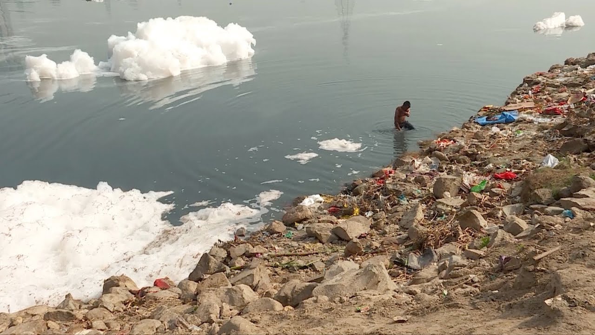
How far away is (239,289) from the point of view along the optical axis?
583cm

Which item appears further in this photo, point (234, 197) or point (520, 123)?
point (520, 123)

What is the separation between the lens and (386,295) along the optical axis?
5176 mm

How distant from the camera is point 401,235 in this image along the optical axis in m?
7.52

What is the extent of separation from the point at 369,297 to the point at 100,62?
19.2 meters

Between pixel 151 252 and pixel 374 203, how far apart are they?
12.4 ft

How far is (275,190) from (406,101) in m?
4.41

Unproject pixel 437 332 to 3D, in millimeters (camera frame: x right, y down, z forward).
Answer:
(1103, 1305, 4113)

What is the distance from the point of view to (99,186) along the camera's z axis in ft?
35.6

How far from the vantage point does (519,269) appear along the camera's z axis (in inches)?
199

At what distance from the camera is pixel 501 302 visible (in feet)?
14.8

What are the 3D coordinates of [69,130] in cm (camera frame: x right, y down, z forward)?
(-629, -102, 1437)

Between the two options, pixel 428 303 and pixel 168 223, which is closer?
pixel 428 303

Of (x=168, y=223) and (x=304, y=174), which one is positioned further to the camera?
(x=304, y=174)

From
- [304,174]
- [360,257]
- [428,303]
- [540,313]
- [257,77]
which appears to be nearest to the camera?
[540,313]

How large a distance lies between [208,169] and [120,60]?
425 inches

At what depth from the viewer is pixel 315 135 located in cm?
1338

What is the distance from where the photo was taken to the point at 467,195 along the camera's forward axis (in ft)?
27.0

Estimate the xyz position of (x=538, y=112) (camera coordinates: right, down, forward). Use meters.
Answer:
(5.92, -1.36, 12.82)

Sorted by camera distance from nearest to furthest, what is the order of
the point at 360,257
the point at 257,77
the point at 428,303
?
1. the point at 428,303
2. the point at 360,257
3. the point at 257,77

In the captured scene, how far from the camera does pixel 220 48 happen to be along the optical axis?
22.3 m

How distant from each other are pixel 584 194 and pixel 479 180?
237 centimetres

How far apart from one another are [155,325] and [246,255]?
8.38ft
